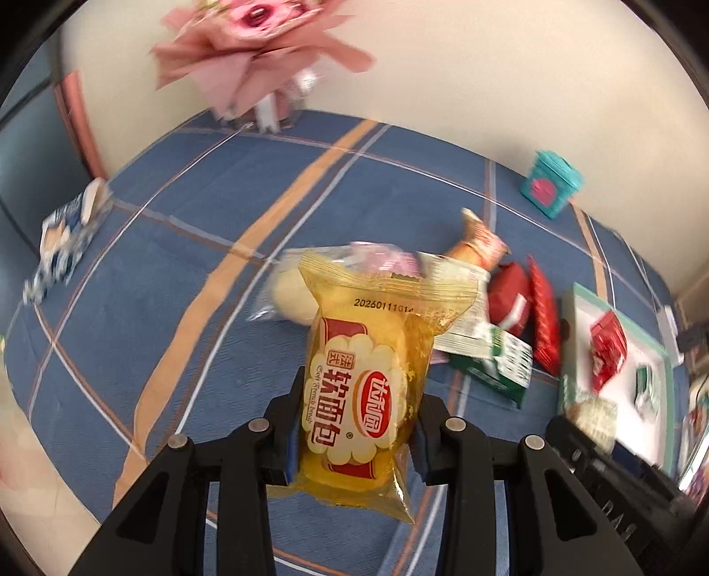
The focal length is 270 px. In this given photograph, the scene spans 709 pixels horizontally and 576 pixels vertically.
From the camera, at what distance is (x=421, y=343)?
90 mm

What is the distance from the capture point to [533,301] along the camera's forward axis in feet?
0.731

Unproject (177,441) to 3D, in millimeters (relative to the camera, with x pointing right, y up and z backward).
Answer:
(-52, -41, -61)

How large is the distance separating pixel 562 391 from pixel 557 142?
42.4 cm

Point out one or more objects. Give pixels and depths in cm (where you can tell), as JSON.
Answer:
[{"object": "blue-and-white wrapper", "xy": [66, 239]}, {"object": "yellow soft-bread packet", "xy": [367, 377], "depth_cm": 8.0}]

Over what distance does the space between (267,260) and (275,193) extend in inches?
4.09

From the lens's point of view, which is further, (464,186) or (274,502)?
(464,186)

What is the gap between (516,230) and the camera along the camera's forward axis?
11.88 inches

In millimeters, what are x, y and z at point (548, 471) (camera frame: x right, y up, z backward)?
(54, -46, -50)

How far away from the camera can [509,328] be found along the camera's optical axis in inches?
8.32

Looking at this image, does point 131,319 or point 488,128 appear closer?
point 131,319

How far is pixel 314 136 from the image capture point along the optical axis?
37.7cm

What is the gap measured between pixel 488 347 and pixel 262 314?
181 millimetres

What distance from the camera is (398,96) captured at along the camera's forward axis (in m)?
0.380

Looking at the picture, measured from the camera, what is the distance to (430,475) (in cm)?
6.3

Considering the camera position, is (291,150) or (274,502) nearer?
(274,502)

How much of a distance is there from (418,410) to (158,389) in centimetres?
20.5

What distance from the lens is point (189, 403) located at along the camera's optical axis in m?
0.175
